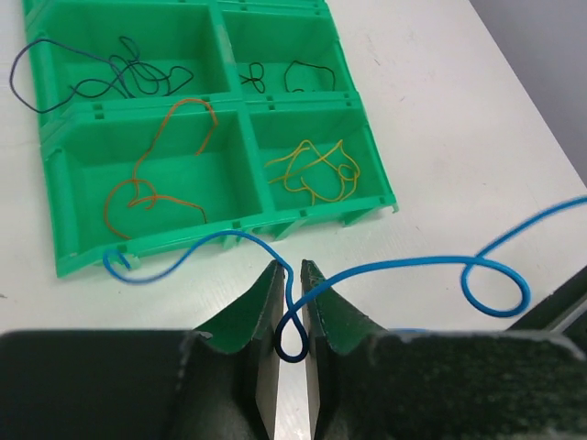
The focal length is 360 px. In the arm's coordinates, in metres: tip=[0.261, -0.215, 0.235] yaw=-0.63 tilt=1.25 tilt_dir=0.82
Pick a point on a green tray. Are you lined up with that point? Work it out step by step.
Green tray: pixel (94, 139)
Where the gripper would land, going straight down: (217, 317)
Offset right in the image ~ -0.123 m
Offset up in the image ~ 0.139 m
Image right, in the arm's axes = (cos(yaw), sin(yaw)) = (cos(-0.63), sin(-0.63)) = (0.808, -0.589)
Image up, in the arm's axes = (-sin(yaw), cos(yaw)) = (0.589, 0.808)
Move = offset right * image right + offset up * image up = -0.123 * (0.808, -0.589) + 0.139 * (0.589, 0.808) = (-0.018, 0.185) m
New position = tip + move = (0.261, -0.215) + (-0.018, 0.185) = (0.243, -0.030) m
Distance to move = sqrt((-0.018)**2 + 0.185**2) = 0.186 m
Lined up (within 0.02 m)? 0.186 >= 0.02, so no
